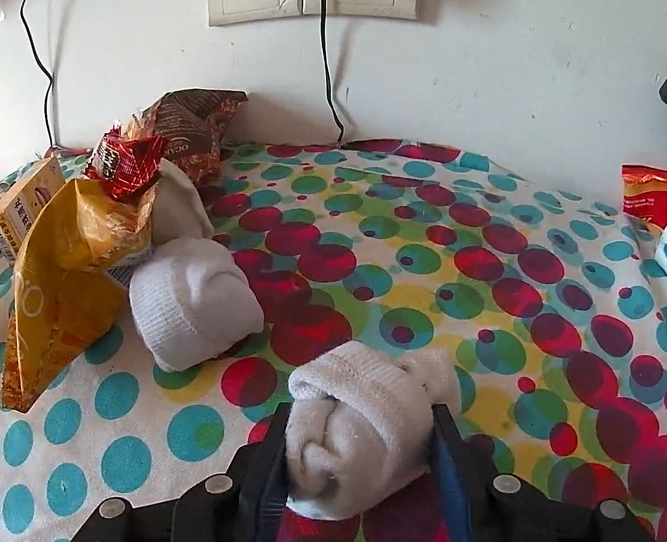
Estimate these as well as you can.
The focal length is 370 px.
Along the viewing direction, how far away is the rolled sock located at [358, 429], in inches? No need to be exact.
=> 4 in
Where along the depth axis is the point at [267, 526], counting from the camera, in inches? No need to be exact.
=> 3 in
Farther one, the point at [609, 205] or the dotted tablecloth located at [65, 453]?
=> the point at [609, 205]
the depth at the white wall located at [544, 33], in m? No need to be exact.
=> 0.19 m
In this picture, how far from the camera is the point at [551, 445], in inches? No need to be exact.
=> 4 in
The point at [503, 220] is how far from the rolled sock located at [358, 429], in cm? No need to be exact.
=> 19 cm
